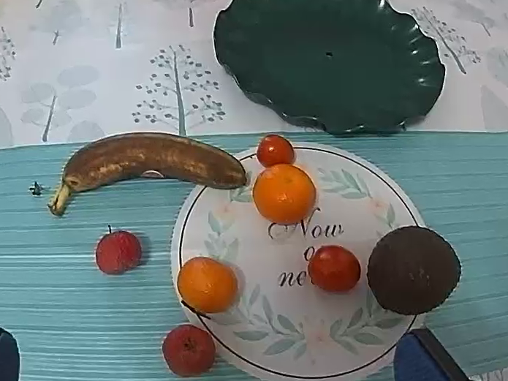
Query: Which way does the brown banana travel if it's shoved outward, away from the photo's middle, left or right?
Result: Left
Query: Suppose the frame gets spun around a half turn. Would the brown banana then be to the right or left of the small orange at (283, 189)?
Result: Right
